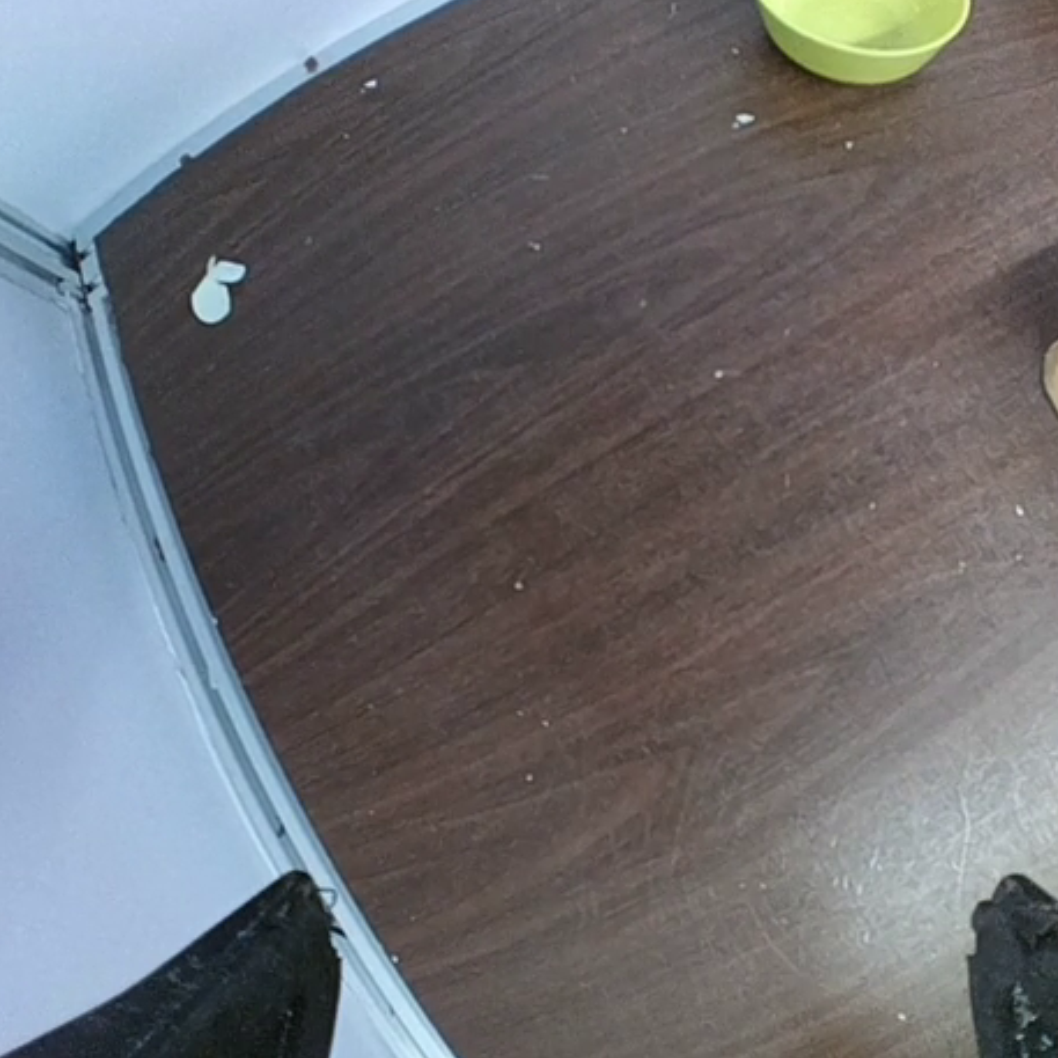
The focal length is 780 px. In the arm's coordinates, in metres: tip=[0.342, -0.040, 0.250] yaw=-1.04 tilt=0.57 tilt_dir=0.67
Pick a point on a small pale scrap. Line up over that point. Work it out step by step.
Small pale scrap: at (211, 302)
Where the gripper would land: (700, 728)
Offset right in the image ≈ -0.262 m
Offset up in the image ≈ 0.211 m
Image right, in the arm's axes = (cos(yaw), sin(yaw)) = (cos(-1.04), sin(-1.04)) = (0.506, -0.862)
Image up, in the arm's axes = (-sin(yaw), cos(yaw)) = (0.862, 0.506)
Move = offset right × image right + offset up × image up = -0.262 × (0.506, -0.862) + 0.211 × (0.862, 0.506) = (0.049, 0.333) m
Goal = tip + move = (0.342, -0.040) + (0.049, 0.333) = (0.391, 0.293) m
Length of the move = √(0.049² + 0.333²) = 0.337 m
Lined up to begin with (within 0.02 m)? 0.337 ≥ 0.02, so no
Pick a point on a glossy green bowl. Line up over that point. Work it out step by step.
Glossy green bowl: at (860, 17)
Where the gripper would land: (700, 728)
Offset right in the image ≈ 0.093 m
Offset up in the image ≈ 0.368 m
Image right, in the arm's axes = (cos(yaw), sin(yaw)) = (cos(-1.04), sin(-1.04)) = (0.506, -0.862)
Image up, in the arm's axes = (-sin(yaw), cos(yaw)) = (0.862, 0.506)
Move = offset right × image right + offset up × image up = 0.093 × (0.506, -0.862) + 0.368 × (0.862, 0.506) = (0.364, 0.106) m
Goal = tip + move = (0.342, -0.040) + (0.364, 0.106) = (0.706, 0.066) m
Length of the move = √(0.364² + 0.106²) = 0.379 m
Lined up to begin with (within 0.02 m)? 0.379 ≥ 0.02, so no
